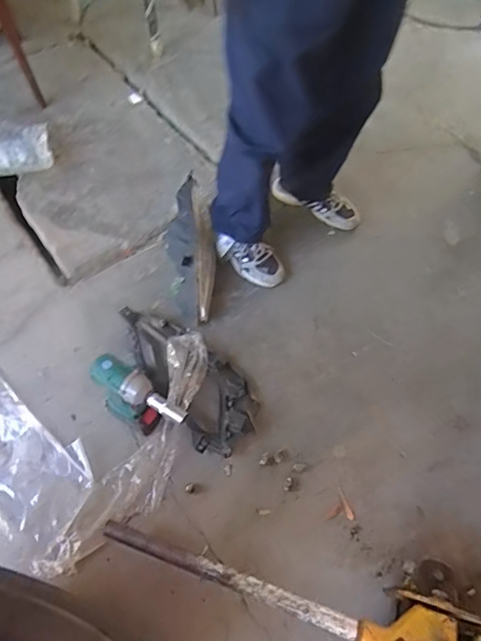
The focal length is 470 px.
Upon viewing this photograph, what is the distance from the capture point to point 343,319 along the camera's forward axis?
4.093 ft

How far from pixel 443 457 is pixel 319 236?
0.674 m

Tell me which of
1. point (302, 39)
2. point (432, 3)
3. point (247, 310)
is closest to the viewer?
point (302, 39)

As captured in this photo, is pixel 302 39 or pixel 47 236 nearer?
pixel 302 39

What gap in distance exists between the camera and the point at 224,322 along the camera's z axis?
1.235m

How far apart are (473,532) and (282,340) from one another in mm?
591

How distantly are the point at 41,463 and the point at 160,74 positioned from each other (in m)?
1.404

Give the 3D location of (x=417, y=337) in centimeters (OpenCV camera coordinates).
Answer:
(45.4, 4.5, 125.2)

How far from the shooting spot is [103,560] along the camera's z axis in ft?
3.132

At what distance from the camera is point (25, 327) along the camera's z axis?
1.206 m

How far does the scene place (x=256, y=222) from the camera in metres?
1.190

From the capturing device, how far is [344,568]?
98.7 cm

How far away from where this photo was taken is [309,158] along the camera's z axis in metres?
1.211

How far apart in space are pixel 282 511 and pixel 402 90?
1.508 meters

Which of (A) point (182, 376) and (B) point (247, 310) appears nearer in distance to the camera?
(A) point (182, 376)

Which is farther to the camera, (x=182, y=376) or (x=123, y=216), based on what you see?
(x=123, y=216)

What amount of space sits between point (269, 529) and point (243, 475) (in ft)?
0.407

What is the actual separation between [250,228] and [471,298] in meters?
0.631

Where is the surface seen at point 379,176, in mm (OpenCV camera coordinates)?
(436, -457, 1527)

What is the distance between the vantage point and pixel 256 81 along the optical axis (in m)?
0.859

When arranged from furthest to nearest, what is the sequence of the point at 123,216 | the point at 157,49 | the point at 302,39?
the point at 157,49 → the point at 123,216 → the point at 302,39

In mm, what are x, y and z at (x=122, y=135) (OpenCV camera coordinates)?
(-400, -627, 1564)

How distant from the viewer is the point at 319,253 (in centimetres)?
136.7
